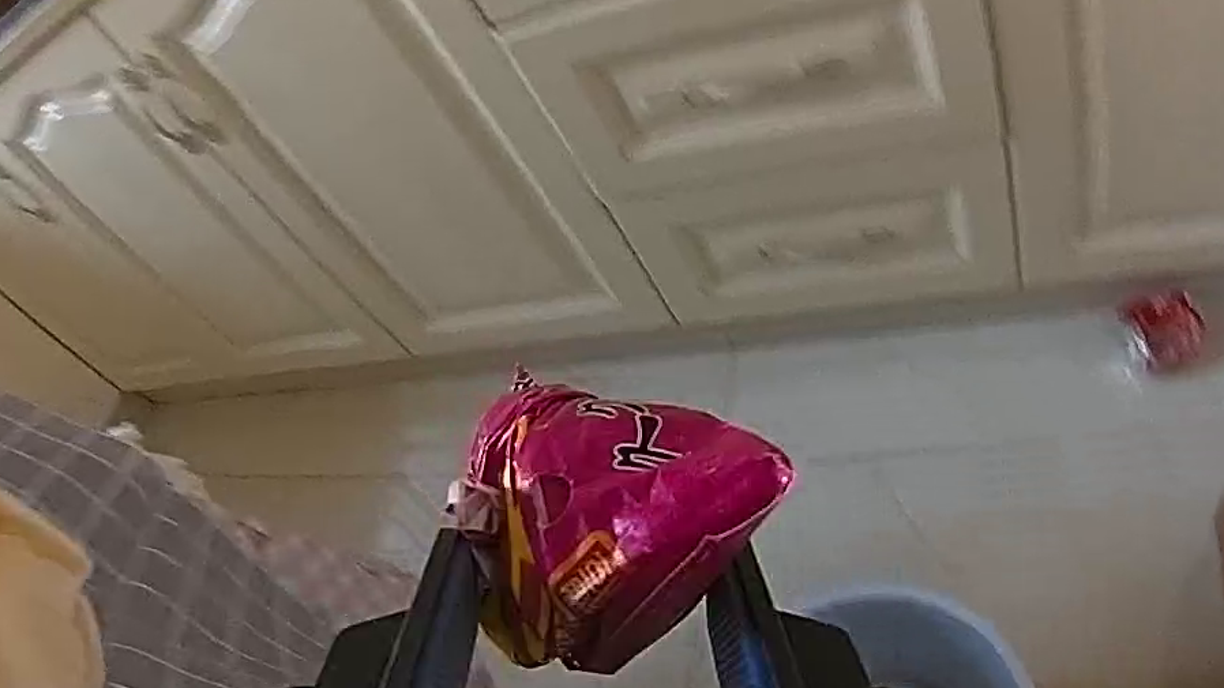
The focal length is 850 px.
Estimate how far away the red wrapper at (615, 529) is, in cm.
11.9
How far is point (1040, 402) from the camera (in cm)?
84.5
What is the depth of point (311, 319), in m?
1.186
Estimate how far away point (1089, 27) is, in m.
0.559
